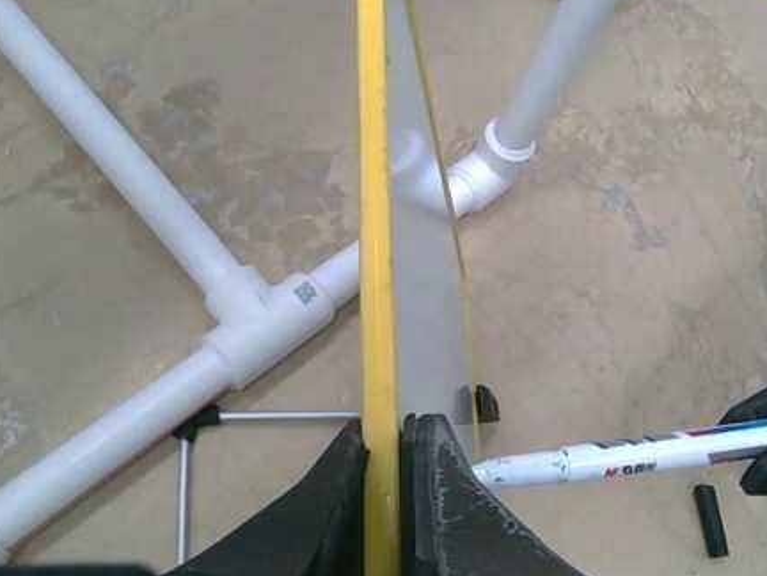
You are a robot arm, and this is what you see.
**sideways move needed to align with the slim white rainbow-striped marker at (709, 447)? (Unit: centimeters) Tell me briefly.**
Approximately 8.2 cm right.

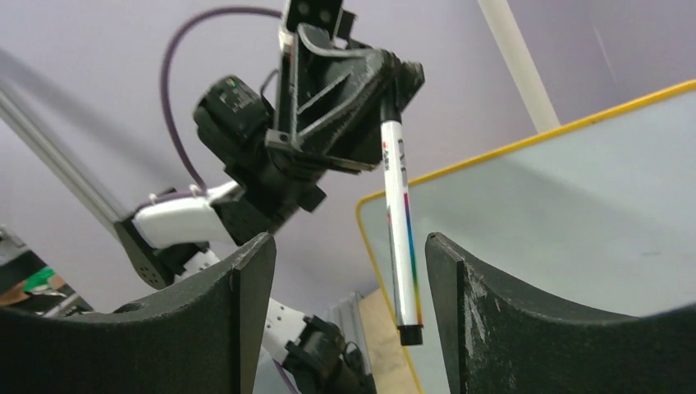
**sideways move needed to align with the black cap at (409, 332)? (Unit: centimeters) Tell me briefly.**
Approximately 2.2 cm right.

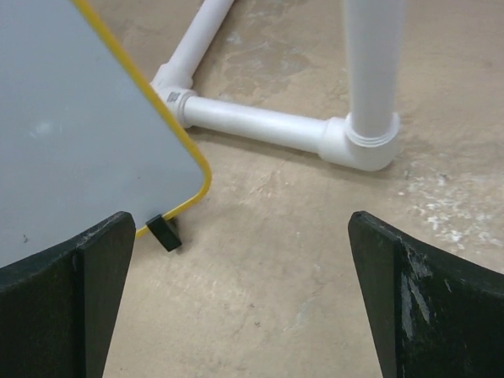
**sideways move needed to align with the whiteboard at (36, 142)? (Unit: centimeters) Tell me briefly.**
Approximately 12.5 cm left.

